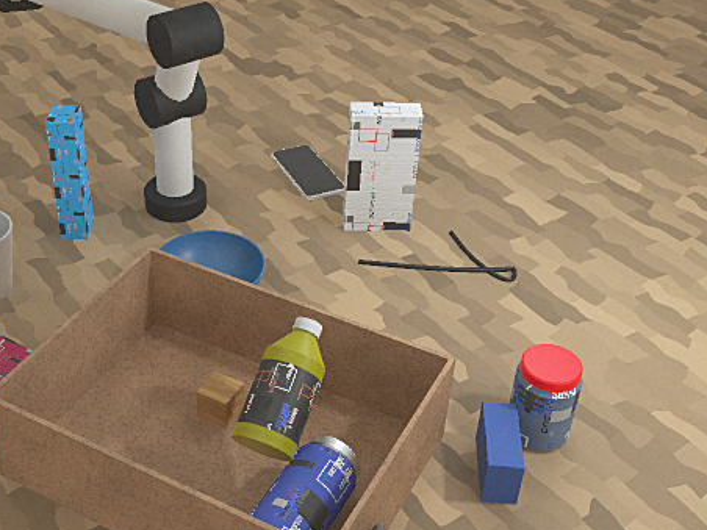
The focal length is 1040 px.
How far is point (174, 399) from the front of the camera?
1224 mm

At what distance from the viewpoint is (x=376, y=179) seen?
1.469m

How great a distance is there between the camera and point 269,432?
1.049 m

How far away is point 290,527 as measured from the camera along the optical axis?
1004mm

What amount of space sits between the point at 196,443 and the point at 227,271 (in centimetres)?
31.5

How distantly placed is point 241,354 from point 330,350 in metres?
0.135

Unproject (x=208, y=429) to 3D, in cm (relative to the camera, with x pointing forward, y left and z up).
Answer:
(119.0, 16.6, -18.9)

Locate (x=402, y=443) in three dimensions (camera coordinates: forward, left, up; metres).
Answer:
(1.037, -0.048, -0.175)

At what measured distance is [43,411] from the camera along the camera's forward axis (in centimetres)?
114.9

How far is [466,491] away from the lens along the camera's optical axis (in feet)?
3.769

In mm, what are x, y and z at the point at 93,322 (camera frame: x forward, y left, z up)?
(1188, 301, -67)

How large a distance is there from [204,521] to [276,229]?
0.610 meters

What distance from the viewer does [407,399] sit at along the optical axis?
1199 millimetres

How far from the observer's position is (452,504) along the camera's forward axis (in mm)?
1134

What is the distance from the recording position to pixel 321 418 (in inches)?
47.89
